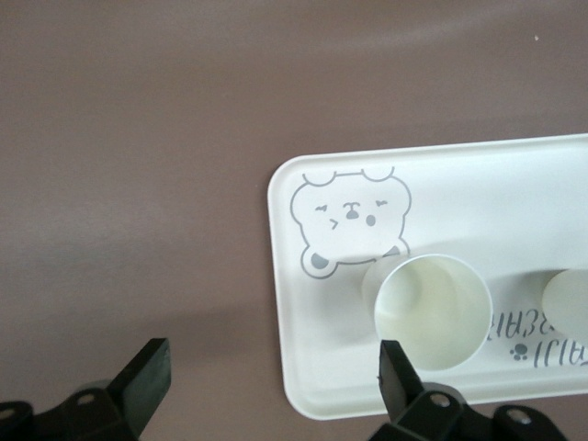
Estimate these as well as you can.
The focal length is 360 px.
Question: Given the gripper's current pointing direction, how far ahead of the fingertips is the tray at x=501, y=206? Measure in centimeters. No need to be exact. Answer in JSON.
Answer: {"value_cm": 15}

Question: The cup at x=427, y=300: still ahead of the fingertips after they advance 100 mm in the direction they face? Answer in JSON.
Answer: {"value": true}

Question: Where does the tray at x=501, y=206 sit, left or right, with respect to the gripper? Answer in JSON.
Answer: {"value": "right"}

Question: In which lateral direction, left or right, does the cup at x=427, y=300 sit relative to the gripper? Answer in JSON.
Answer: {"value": "right"}

